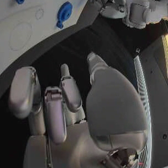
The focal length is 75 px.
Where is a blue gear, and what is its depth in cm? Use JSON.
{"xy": [64, 11], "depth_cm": 19.4}
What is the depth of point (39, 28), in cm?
16.7
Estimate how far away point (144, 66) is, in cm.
197.7
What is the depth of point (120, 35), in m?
2.21
